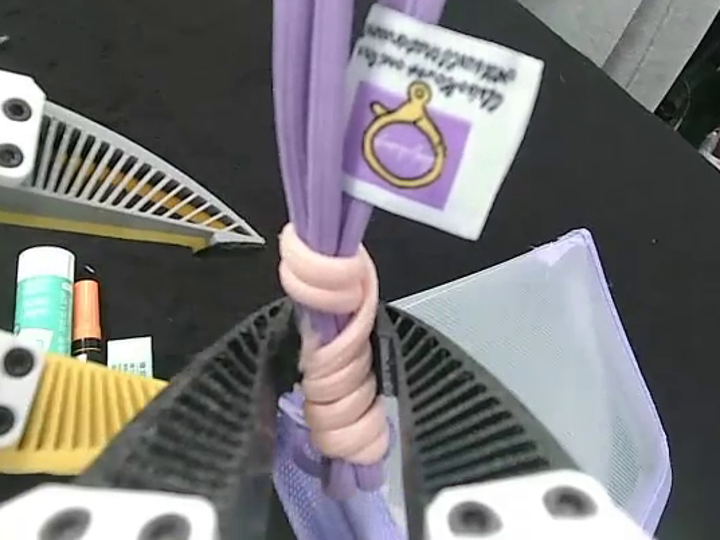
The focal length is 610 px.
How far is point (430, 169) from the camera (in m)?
0.093
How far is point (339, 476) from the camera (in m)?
0.122
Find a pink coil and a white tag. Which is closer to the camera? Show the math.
Pink coil: pixel (345, 415), depth ~ 11.4 cm
White tag: pixel (441, 97), depth ~ 9.0 cm
Depths: 9.0 < 11.4
Closer: white tag
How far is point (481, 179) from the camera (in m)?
0.093
